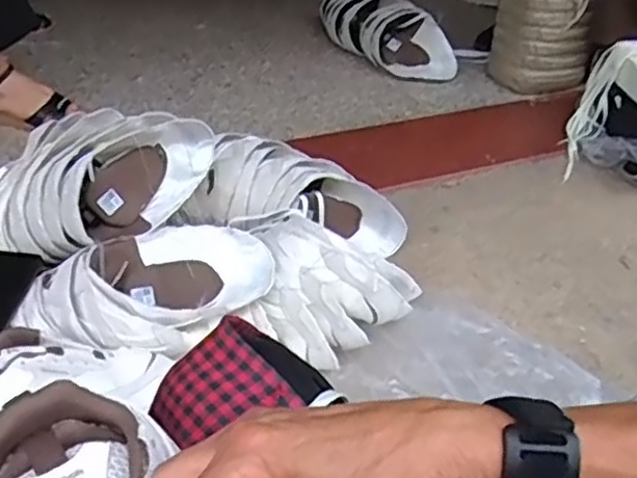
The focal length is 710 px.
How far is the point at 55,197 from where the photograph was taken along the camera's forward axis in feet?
2.813

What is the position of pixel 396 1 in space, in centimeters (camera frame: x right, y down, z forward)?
(18.2, -55.3, 165.2)

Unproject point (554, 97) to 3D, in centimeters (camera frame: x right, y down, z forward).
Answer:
(50.7, -30.5, 153.3)

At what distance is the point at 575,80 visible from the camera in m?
1.518

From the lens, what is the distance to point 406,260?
1.134 metres

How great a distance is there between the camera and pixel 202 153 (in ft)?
3.130

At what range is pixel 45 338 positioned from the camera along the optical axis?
75.2 cm

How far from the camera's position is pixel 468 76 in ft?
5.214

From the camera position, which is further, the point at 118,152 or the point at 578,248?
the point at 578,248

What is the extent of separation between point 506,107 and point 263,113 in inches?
19.56

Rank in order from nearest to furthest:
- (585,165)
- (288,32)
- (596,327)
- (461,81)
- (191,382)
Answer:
(191,382)
(596,327)
(585,165)
(461,81)
(288,32)

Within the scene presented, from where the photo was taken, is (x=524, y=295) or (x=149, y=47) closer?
(x=524, y=295)

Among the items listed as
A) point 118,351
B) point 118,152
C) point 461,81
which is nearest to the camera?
point 118,351

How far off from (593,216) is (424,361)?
0.482 m

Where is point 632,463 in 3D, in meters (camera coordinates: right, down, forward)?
(0.138, 0.099, 0.318)

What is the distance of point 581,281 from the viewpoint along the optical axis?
3.739 ft

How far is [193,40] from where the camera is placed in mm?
1676

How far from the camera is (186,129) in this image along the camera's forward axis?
0.936 m

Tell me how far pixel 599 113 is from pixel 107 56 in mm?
1034

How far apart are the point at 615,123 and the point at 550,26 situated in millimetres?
260

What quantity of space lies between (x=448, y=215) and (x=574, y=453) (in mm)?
912

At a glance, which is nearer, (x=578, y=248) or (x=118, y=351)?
(x=118, y=351)

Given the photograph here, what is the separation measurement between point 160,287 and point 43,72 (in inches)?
33.71
